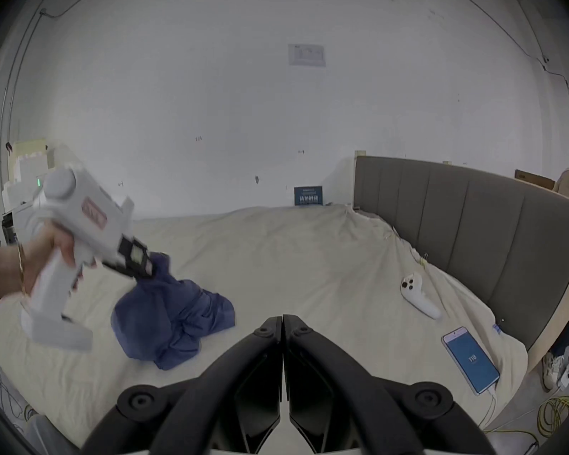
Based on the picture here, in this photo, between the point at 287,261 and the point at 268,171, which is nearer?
the point at 287,261

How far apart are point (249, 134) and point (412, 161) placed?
878mm

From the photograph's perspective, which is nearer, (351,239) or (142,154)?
(351,239)

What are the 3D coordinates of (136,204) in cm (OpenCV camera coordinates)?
(-103.2, -16.6, 116.1)

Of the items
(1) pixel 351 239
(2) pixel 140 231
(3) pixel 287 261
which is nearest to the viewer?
(3) pixel 287 261

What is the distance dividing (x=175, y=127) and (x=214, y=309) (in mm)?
1156

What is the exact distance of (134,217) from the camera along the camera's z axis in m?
1.188

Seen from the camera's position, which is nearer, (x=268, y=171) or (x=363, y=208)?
(x=363, y=208)

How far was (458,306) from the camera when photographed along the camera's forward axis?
322 millimetres

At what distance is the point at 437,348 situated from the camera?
0.261m

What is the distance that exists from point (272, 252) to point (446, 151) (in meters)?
1.586

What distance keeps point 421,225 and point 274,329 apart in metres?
0.640

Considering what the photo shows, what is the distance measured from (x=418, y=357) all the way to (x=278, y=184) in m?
1.107

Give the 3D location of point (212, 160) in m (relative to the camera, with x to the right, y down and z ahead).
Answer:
(-0.435, -0.406, 1.126)

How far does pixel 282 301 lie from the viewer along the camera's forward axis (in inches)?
17.25

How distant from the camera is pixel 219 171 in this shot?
115.3cm

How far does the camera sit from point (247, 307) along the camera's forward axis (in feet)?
1.399

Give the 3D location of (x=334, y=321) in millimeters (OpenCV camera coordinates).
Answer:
(100, 190, 370)

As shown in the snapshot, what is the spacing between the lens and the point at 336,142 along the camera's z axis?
3.752 feet

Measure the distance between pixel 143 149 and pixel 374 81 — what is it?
156.6 cm

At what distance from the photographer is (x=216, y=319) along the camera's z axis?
1.147 ft

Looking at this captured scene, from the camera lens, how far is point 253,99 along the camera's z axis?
40.25 inches

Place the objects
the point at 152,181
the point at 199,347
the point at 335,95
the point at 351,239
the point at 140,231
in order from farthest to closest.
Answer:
the point at 152,181
the point at 335,95
the point at 140,231
the point at 351,239
the point at 199,347
